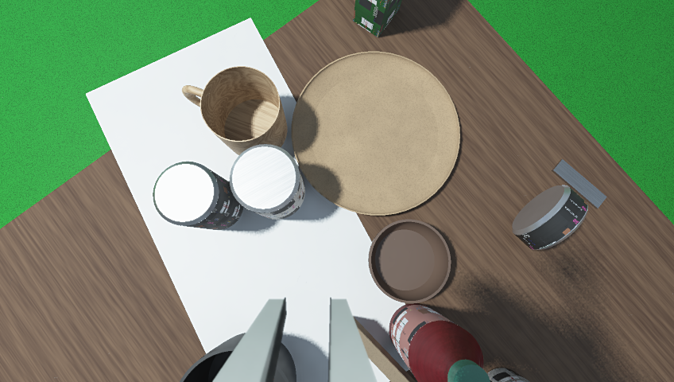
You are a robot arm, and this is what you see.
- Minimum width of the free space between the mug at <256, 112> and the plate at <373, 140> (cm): 0.7 cm
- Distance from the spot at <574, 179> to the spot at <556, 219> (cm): 12.7 cm
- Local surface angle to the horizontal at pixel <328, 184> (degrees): 17°
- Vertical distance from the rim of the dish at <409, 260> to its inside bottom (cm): 2.9 cm
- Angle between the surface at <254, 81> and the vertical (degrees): 1°
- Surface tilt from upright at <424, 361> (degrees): 30°
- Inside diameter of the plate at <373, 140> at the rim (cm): 22.5 cm
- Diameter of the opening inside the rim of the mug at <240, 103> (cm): 8.7 cm
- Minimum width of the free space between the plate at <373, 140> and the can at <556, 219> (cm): 10.3 cm
